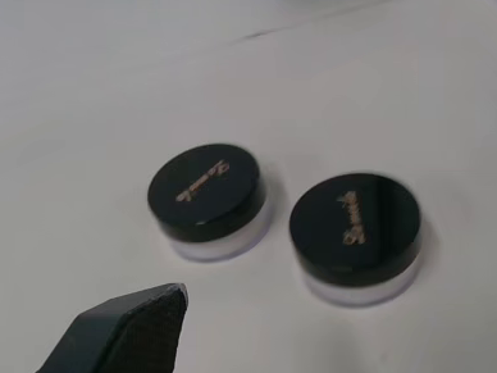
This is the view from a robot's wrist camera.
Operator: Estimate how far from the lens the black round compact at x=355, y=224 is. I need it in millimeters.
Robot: Around 193mm.
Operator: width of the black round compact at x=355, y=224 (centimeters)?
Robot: Probably around 5cm.
